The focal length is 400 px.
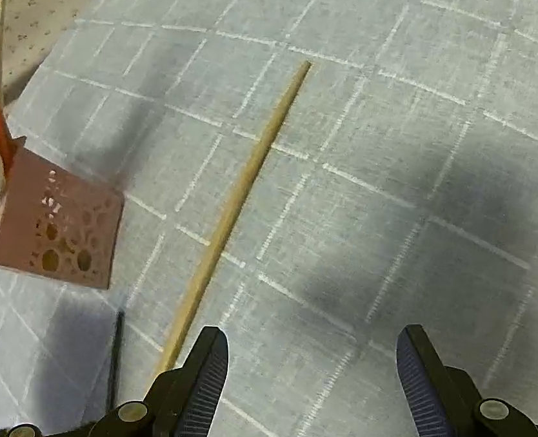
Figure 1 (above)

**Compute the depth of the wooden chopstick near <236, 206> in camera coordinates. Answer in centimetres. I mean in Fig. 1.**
About 24.2 cm.

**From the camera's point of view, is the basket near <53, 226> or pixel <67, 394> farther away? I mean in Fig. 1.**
pixel <67, 394>

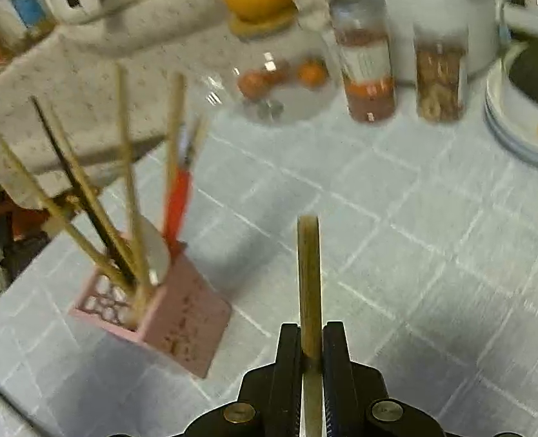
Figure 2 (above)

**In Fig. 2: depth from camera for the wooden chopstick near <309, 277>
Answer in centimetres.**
10.7 cm, roughly.

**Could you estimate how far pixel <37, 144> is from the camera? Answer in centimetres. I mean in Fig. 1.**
The camera is 35.2 cm from pixel <37, 144>.

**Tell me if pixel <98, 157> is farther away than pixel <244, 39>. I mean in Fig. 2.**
yes

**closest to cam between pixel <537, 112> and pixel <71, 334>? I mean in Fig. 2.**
Closer: pixel <537, 112>

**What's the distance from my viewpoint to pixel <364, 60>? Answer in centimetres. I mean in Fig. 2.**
37.5 cm from the camera.

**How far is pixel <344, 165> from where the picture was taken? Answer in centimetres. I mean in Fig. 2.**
About 41.0 cm.

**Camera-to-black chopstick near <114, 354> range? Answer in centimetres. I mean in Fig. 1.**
It's about 24.8 cm away.

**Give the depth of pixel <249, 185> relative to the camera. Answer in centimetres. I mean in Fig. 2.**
Close to 43.1 cm.

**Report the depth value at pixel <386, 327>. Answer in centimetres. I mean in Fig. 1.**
19.0 cm or so.

